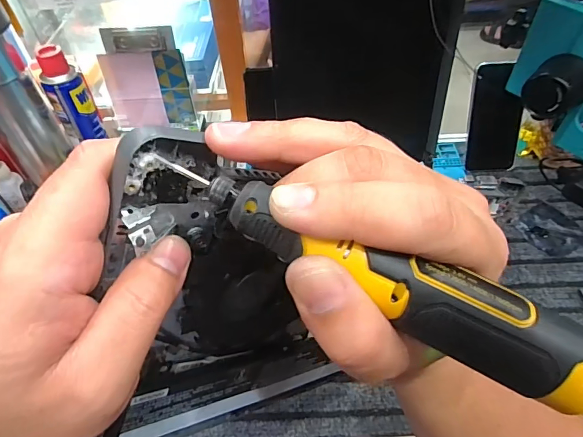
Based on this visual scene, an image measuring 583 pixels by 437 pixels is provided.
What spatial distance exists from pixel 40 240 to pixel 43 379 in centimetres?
4.7

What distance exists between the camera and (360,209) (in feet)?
0.414

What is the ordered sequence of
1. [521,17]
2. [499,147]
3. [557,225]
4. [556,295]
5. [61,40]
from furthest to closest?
[61,40]
[499,147]
[557,225]
[556,295]
[521,17]

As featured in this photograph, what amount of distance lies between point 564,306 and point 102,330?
0.545 meters

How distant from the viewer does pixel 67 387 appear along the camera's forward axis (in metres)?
0.145

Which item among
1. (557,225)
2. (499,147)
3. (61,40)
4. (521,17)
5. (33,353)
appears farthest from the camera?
(61,40)

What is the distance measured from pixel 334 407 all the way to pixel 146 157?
382mm

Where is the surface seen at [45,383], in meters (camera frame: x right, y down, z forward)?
(-0.084, 0.056, 0.142)

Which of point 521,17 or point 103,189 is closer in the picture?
point 103,189

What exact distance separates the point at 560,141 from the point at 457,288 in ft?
1.326

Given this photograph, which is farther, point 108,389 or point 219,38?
point 219,38

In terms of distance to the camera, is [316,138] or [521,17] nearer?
[316,138]

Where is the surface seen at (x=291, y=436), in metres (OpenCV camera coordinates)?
(0.000, 0.225, 0.432)

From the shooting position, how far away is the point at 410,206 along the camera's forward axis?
0.409 feet

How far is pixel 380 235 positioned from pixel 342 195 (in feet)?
0.055

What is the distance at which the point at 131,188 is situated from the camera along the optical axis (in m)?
0.156

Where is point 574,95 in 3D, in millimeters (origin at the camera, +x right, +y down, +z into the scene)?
(263, -114, 384)

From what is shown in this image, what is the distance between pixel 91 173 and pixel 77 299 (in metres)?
0.046

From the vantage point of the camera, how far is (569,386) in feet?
0.431

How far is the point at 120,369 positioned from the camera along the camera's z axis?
0.497 ft

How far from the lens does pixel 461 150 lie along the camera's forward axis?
2.209 ft

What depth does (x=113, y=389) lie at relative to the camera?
0.495 ft

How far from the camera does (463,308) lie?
13.1 centimetres
